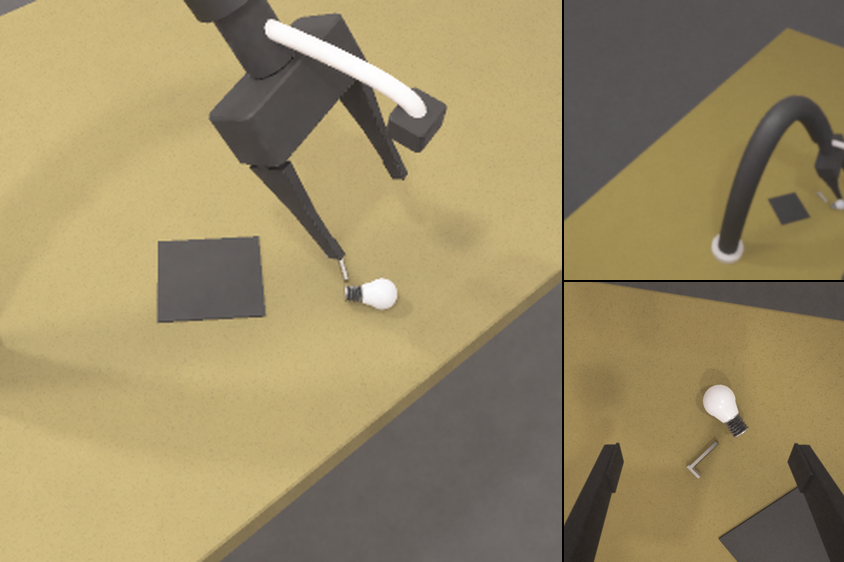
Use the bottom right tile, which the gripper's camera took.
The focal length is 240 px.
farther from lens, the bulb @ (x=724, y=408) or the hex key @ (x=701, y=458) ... The hex key
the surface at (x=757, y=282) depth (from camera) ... 101.5 cm
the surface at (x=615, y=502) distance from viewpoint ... 27.2 cm
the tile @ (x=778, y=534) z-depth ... 24.7 cm
